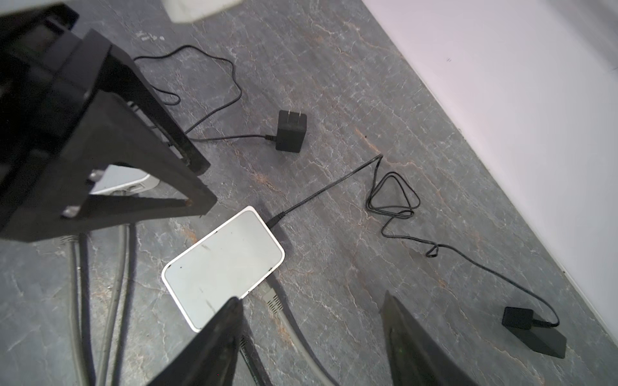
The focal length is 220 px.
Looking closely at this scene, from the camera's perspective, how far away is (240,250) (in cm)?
22.6

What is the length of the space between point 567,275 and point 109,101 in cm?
57.5

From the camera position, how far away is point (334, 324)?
0.241 m

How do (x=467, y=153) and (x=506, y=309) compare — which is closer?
(x=506, y=309)

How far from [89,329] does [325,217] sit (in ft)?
0.820

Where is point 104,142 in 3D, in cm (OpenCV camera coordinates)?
(-7.9, -1.5, 8.2)

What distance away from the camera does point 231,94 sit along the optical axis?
31.5cm

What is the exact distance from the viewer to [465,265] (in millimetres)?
304

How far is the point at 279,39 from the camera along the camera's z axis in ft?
1.234

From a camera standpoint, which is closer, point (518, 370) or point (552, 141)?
point (518, 370)

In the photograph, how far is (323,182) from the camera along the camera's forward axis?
30.0 cm

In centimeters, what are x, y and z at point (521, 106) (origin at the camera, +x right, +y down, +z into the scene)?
(32.5, -11.4, 33.5)

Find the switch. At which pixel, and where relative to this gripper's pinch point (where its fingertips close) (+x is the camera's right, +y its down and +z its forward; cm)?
[224, 264], offset (-8.8, 2.4, 12.4)

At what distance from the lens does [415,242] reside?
11.79 inches

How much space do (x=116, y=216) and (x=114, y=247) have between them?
15.8cm

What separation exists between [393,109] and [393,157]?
9.0cm

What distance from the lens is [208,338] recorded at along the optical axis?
6.7cm

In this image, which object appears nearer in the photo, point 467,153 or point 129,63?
point 129,63
